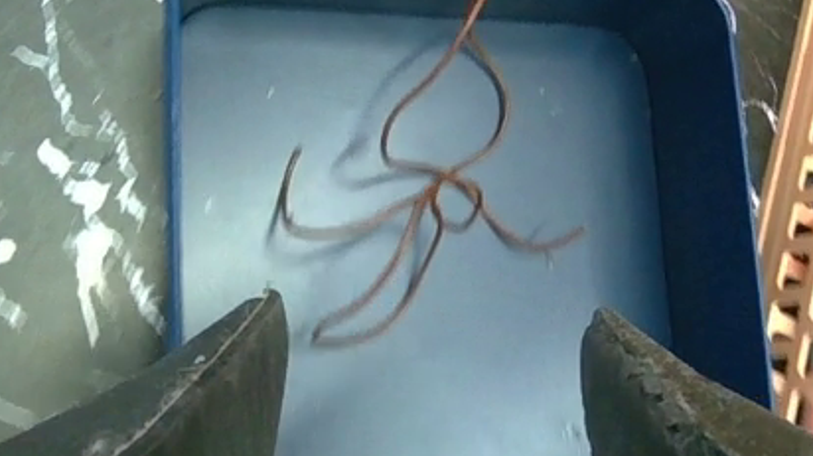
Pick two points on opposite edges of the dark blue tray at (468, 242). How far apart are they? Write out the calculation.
Physical size ≈ 19.1 cm
Endpoints: (173, 272), (750, 214)
Apparent size = √((750 - 173)² + (272 - 214)²) = 580 px
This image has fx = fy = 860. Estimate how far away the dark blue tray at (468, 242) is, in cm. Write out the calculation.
Distance from the camera = focal length × physical size / apparent size = 860 × 19.1 / 580 = 28.3 cm
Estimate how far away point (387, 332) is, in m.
0.293
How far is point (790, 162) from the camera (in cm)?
34.7
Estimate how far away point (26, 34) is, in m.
0.273
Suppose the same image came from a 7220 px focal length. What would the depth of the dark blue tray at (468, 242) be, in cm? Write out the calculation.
Distance from the camera = focal length × physical size / apparent size = 7220 × 19.1 / 580 = 237.8 cm
